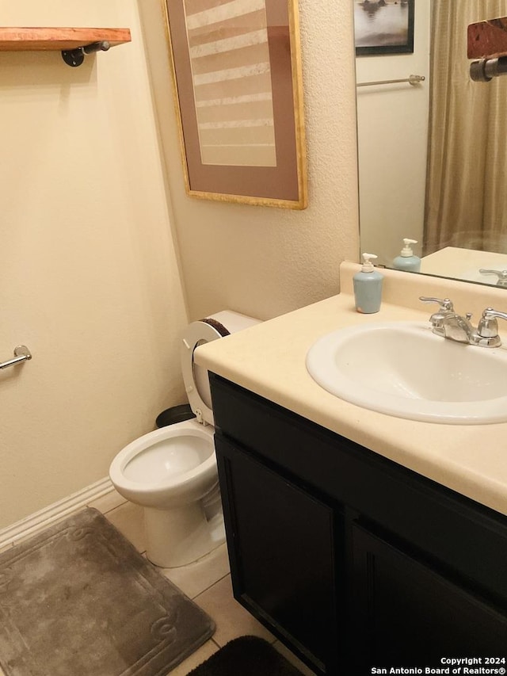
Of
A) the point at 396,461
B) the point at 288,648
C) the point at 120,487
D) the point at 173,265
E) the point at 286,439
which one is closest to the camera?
the point at 396,461

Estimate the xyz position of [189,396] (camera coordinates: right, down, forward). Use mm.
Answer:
(-235, 216, 2020)

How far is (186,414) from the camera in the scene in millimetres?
2336

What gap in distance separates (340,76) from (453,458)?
102cm

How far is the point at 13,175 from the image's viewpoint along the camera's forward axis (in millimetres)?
1794

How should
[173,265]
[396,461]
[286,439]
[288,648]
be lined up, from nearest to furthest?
1. [396,461]
2. [286,439]
3. [288,648]
4. [173,265]

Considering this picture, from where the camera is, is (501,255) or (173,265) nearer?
(501,255)

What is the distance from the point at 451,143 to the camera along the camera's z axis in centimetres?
129

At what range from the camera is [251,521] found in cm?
138

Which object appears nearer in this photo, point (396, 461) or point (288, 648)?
point (396, 461)

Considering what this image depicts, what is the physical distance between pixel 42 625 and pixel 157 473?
1.86 feet

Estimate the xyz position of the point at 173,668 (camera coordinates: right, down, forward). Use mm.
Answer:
(-225, 923, 1533)

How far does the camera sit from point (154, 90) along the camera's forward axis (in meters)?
2.01

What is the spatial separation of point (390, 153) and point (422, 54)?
0.76 feet

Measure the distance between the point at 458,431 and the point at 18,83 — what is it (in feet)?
5.48

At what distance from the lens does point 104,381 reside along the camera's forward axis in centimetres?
219

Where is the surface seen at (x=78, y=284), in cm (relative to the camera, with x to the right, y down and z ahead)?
(-64, -20, 202)

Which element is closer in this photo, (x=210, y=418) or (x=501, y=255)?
(x=501, y=255)

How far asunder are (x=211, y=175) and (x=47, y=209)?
0.57m

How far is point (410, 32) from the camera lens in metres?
1.26

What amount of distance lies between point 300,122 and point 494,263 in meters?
0.63

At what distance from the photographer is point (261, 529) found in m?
1.35

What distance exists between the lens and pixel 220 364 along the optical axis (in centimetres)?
125
